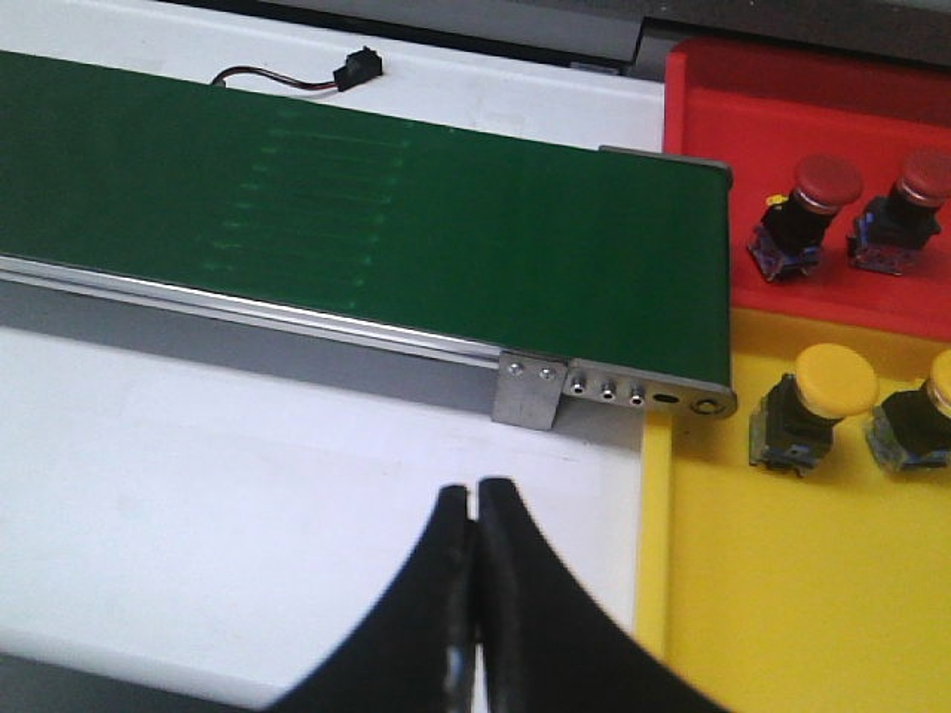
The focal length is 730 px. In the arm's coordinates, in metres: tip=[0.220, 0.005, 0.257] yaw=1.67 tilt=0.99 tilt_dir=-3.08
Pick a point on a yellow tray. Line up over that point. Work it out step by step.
Yellow tray: at (803, 596)
Where the gripper would land: below the picture
Gap right in the picture: about 0.165 m
Gap up in the picture: about 0.066 m
Picture right, in the arm's axes = (cos(yaw), sin(yaw)) = (cos(1.67), sin(1.67)) = (-0.099, 0.995)
Picture up, in the arm's axes = (-sin(yaw), cos(yaw)) = (-0.995, -0.099)
Move = gap right * picture right + gap up * picture up = 0.165 * (-0.099, 0.995) + 0.066 * (-0.995, -0.099) = (-0.082, 0.158) m
Goal = tip + move = (0.220, 0.005) + (-0.082, 0.158) = (0.138, 0.163) m
Distance to move = sqrt((-0.082)^2 + 0.158^2) = 0.178 m
Lined up to begin with (within 0.02 m)? 0.178 >= 0.02, so no
